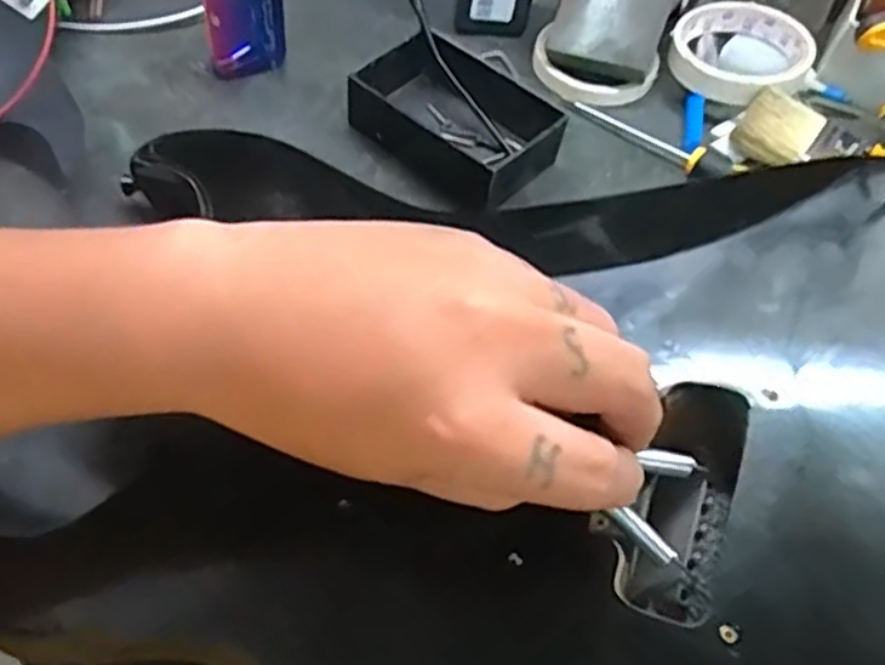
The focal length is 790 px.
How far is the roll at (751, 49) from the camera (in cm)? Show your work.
Endpoints: (666, 55), (816, 55)
Physical size ≈ 10.4 cm
Size in the image = 816 - 666 = 150 px
Depth = focal length · physical size / size in the image = 790 · 10.4 / 150 = 54.8 cm
